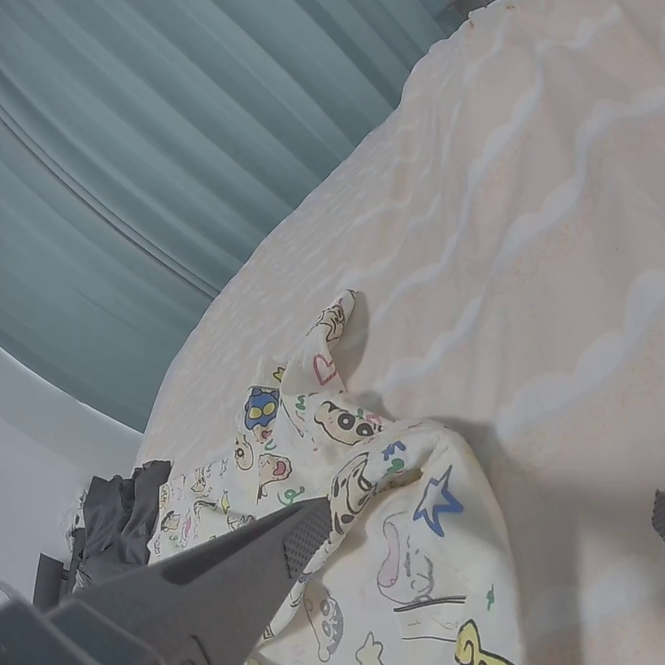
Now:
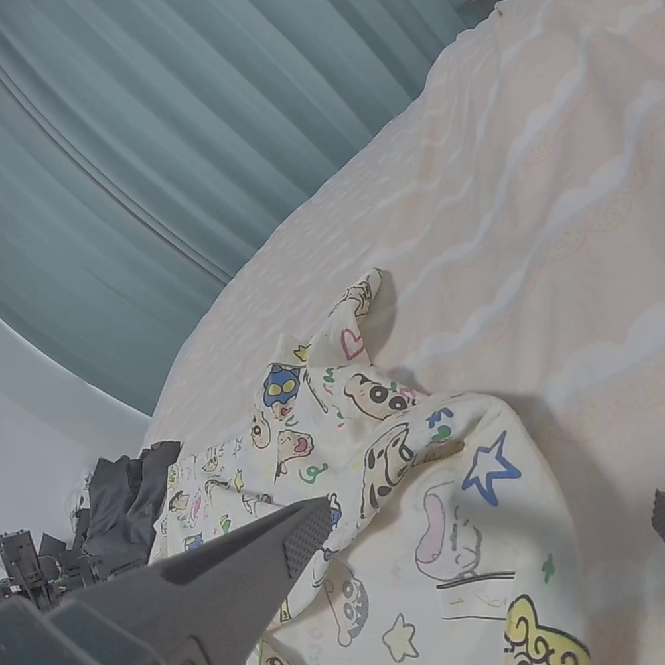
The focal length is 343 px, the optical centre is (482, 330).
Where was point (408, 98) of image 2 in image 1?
[388, 109]
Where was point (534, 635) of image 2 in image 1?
[478, 658]
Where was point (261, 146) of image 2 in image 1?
[243, 160]
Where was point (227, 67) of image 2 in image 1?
[208, 82]
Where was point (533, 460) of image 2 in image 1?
[476, 494]
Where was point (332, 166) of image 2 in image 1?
[315, 178]
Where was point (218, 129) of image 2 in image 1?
[201, 145]
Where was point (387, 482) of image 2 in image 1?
[349, 510]
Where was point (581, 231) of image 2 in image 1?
[534, 258]
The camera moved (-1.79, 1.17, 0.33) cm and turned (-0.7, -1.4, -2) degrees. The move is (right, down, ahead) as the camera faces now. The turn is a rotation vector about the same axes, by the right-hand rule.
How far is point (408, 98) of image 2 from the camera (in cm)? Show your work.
In image 1: (388, 109)
Lens distortion: too large to triangulate
Depth by eye ≈ 120.1 cm
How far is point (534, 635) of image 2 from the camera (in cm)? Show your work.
In image 1: (478, 658)
Lens distortion: too large to triangulate
Depth by eye ≈ 7.9 cm
